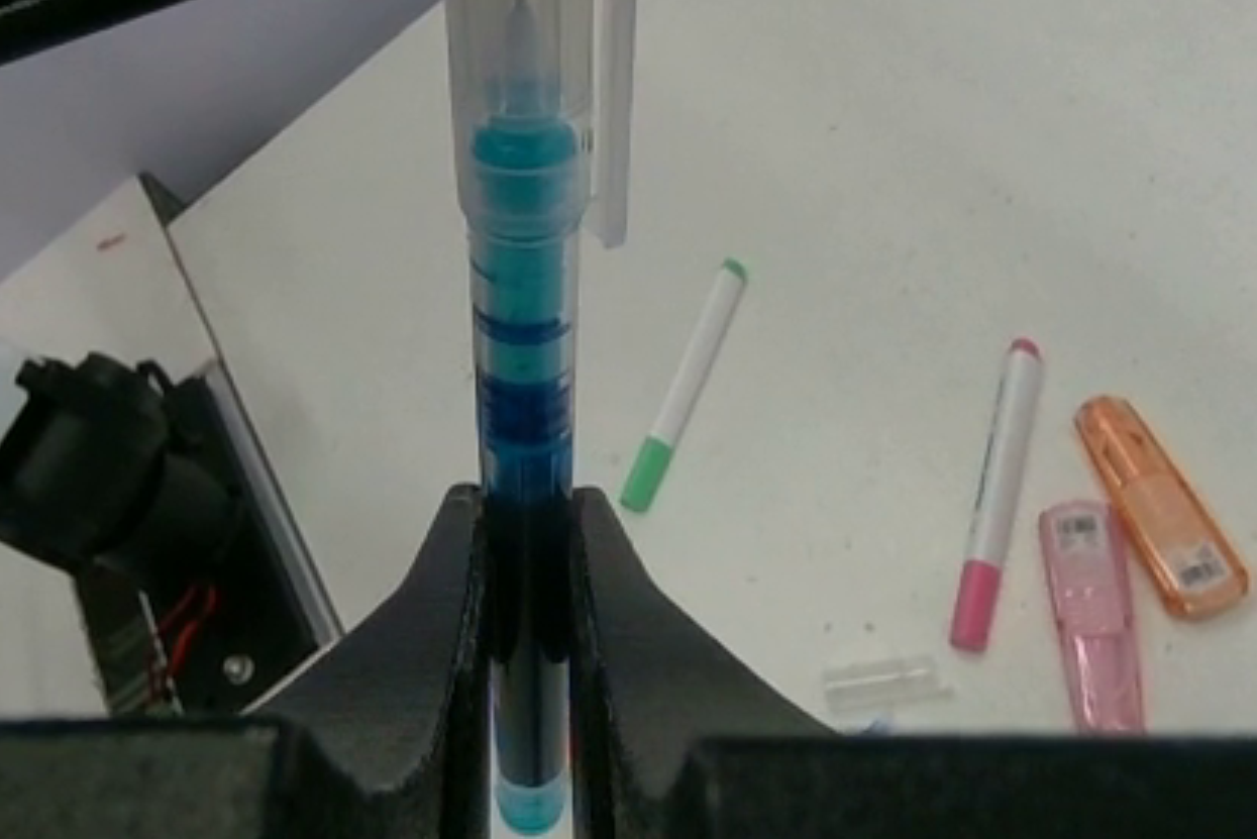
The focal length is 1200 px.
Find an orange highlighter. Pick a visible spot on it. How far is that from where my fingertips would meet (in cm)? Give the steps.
Where the fingertips would meet: at (536, 485), depth ≈ 14.9 cm
Orange highlighter: at (1194, 564), depth ≈ 39.0 cm
Forward = object depth - fingertip depth = 39.0 - 14.9 = 24.1 cm
Right of the fingertips ≈ 21.5 cm
Down from the fingertips ≈ 5.6 cm
Straight-line distance = √(forward² + right² + down²) = √(24.1² + 21.5² + 5.6²) = 32.8 cm
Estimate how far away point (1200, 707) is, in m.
0.381
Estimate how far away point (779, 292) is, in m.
0.530
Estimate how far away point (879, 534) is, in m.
0.456
